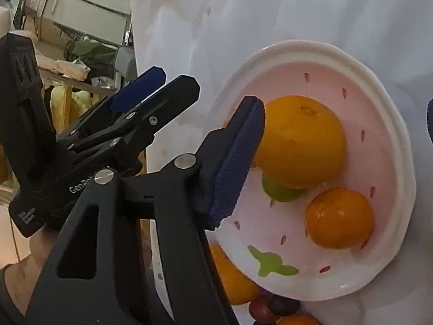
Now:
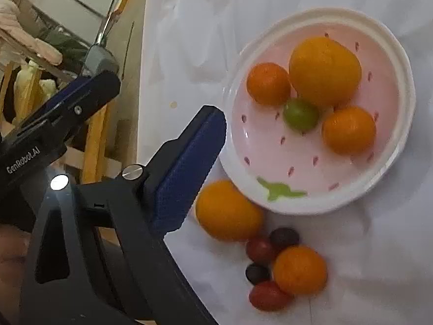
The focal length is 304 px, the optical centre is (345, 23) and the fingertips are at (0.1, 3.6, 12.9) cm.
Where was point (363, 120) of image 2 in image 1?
[353, 202]
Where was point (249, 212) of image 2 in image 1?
[244, 283]
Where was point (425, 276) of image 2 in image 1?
out of view
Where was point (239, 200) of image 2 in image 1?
[232, 270]
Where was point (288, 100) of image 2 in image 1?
[266, 168]
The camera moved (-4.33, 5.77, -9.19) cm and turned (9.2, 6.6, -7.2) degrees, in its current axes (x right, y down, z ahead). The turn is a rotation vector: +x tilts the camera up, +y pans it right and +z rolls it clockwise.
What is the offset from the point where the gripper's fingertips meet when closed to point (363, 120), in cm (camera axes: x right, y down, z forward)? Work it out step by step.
In image 1: (353, 202)
Lens distortion: too large to triangulate
Depth ~ 21.9 cm
Right of the camera ~ 1.3 cm
Down from the camera ~ 7.2 cm
From the fingertips = (right, down, depth) - fingertips = (1.3, 7.2, 21.9) - (0.1, 3.6, 12.9) = (1.2, 3.6, 9.0) cm
Between the fingers? no
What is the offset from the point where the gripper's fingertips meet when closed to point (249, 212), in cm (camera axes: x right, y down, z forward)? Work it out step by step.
In image 1: (244, 283)
Lens distortion: too large to triangulate
Depth ~ 21.0 cm
Right of the camera ~ -8.0 cm
Down from the camera ~ 15.9 cm
From the fingertips = (right, down, depth) - fingertips = (-8.0, 15.9, 21.0) - (0.1, 3.6, 12.9) = (-8.1, 12.3, 8.1) cm
Between the fingers? no
